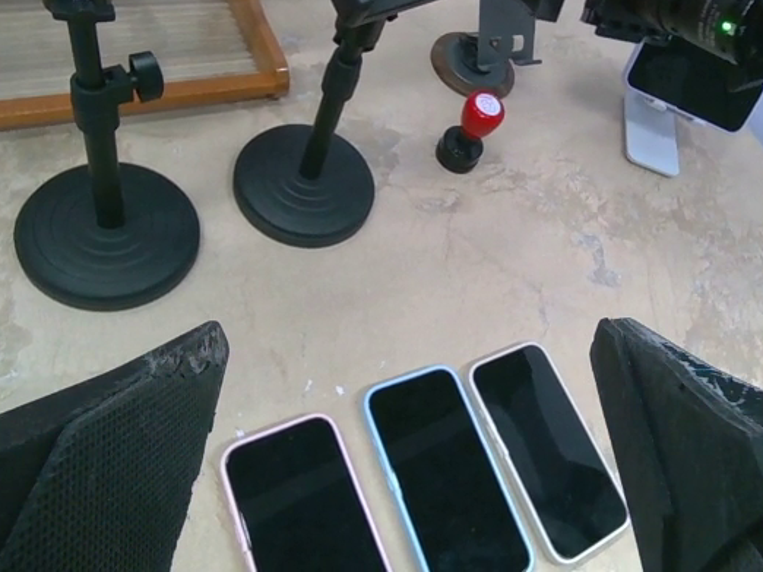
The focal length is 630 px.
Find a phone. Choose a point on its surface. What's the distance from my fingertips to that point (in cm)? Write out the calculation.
Where the fingertips would meet: at (422, 333), depth ≈ 14.8 cm
Phone: at (439, 463), depth ≈ 42.3 cm
Forward = object depth - fingertip depth = 42.3 - 14.8 = 27.5 cm
Right of the fingertips ≈ -0.3 cm
Down from the fingertips ≈ 13.4 cm
Distance = √(forward² + right² + down²) = √(27.5² + (-0.3)² + 13.4²) = 30.6 cm
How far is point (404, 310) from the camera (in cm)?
48.7
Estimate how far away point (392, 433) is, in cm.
42.2
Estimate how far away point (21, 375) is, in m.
0.37
